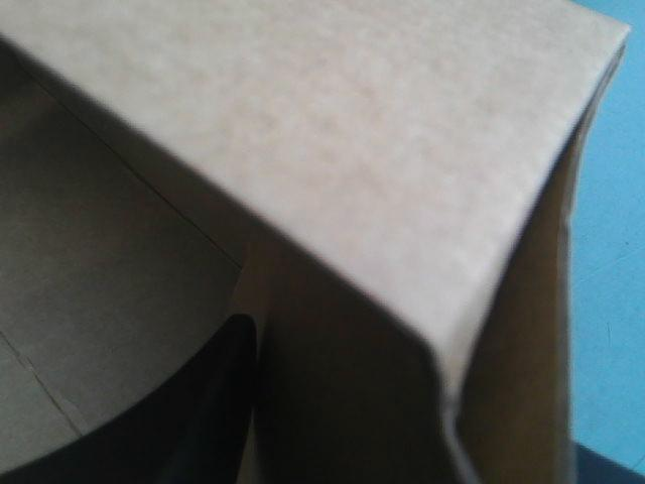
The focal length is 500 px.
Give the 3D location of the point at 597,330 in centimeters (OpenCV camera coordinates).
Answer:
(14.2, 5.7, 25.8)

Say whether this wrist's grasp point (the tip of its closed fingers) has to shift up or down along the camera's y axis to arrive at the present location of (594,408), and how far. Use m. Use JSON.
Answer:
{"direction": "down", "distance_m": 0.058}

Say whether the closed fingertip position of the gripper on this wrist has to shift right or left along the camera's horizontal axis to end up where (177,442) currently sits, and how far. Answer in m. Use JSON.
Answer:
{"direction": "left", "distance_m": 0.021}

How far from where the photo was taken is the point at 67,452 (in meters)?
0.07

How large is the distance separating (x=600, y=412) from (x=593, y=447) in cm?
1.7

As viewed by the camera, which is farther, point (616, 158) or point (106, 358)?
point (616, 158)

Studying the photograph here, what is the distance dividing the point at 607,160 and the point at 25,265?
332 mm

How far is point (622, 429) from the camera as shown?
0.24 m

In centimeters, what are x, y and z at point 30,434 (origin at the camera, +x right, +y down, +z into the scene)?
(-12.2, 9.1, 21.1)

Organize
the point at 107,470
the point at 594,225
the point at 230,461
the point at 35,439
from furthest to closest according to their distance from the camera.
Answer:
the point at 594,225 > the point at 35,439 > the point at 230,461 > the point at 107,470

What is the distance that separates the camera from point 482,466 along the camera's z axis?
0.07 m

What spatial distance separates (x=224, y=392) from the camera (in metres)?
0.09

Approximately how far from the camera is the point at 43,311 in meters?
0.23

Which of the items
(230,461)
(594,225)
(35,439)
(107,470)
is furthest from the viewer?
(594,225)

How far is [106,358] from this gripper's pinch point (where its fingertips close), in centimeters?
14.5

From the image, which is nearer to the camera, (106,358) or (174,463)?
(174,463)

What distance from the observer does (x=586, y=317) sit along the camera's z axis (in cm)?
26.1

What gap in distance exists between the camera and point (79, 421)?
21.4 cm

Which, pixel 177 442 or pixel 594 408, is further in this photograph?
pixel 594 408

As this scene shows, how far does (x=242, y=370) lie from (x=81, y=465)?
0.143ft

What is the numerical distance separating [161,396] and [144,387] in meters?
0.16

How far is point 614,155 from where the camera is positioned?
31.5 centimetres

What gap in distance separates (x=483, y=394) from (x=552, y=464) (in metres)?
0.02

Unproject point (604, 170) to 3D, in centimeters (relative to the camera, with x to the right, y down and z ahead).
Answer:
(17.4, -2.9, 30.9)

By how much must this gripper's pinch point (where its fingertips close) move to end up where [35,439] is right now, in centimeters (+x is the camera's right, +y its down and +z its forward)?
(-12.1, 6.0, 8.8)

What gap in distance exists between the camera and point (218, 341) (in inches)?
3.99

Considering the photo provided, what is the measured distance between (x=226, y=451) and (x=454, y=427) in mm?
42
